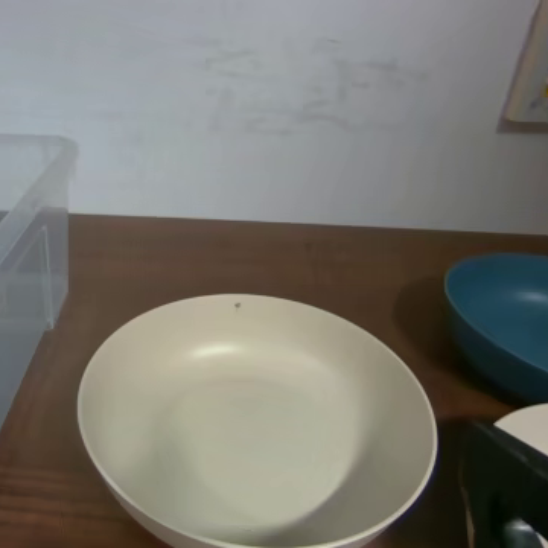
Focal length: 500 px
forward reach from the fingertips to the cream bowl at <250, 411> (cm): 19.8
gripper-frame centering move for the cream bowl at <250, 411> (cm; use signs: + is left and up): (-3.3, -15.8)
